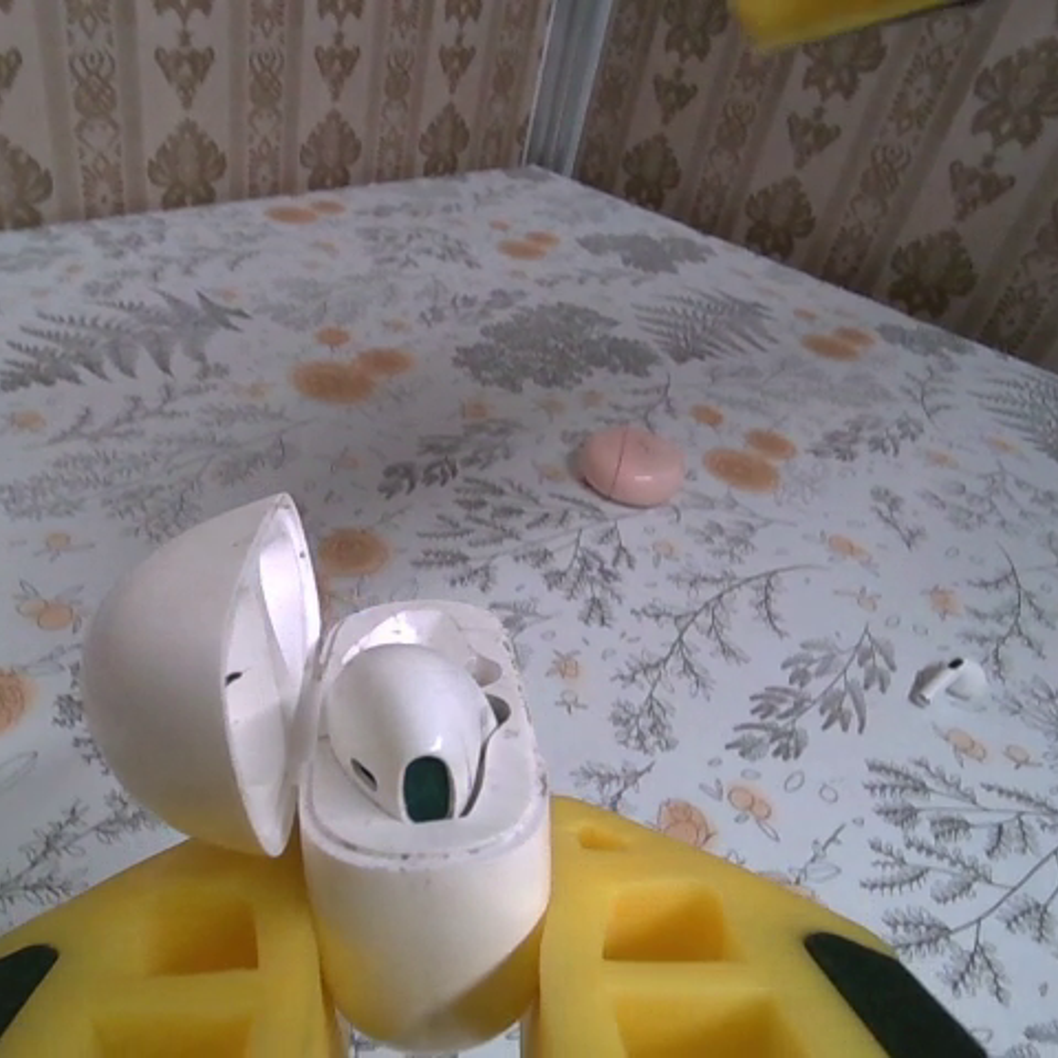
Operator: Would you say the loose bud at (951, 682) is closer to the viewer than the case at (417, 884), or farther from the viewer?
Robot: Farther
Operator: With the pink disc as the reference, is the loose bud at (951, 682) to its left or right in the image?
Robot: Right
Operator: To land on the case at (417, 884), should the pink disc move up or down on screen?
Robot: Down
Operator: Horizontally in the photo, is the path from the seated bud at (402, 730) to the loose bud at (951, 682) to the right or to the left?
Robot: Right
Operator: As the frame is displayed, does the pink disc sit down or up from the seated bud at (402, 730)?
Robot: Up
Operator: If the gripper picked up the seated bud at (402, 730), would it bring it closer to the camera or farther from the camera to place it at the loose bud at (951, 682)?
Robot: Farther
